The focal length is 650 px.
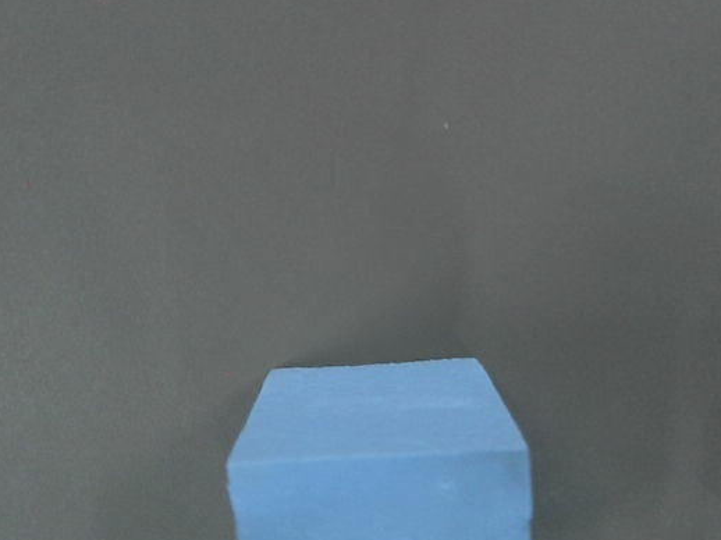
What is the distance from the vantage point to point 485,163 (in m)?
0.174

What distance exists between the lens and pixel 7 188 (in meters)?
0.178

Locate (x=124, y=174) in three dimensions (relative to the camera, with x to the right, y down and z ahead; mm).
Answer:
(-65, -26, 177)

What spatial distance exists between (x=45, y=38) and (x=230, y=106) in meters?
0.053

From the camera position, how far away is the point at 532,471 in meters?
0.188

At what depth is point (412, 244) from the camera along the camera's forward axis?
17.8cm

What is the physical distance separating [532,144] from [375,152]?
42mm

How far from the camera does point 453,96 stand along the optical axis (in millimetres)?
172

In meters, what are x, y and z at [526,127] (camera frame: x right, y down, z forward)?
(0.045, -0.038, 0.173)

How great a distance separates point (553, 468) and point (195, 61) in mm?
151

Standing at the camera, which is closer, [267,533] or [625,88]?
[267,533]

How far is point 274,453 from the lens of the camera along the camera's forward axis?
0.121 meters

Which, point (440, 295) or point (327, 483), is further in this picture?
point (440, 295)

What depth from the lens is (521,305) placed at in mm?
180

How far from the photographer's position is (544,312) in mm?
181

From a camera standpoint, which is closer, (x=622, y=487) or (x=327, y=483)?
(x=327, y=483)

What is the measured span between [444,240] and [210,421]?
0.085 meters

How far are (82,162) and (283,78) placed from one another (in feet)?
0.197

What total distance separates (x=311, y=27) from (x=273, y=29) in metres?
0.010

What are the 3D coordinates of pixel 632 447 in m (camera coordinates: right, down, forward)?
(0.077, 0.050, 0.186)

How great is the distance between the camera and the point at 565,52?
0.170m
